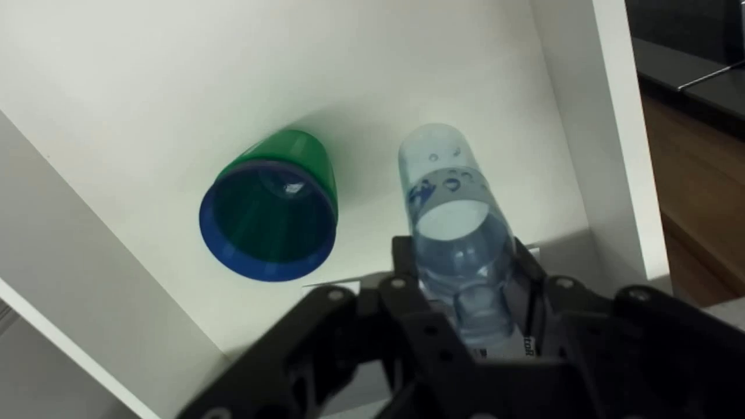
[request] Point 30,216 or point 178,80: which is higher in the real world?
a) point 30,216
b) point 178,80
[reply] a
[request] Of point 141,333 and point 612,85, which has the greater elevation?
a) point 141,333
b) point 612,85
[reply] b
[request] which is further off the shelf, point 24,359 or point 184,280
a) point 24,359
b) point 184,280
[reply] a
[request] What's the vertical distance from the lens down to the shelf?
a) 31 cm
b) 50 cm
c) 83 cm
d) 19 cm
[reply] a
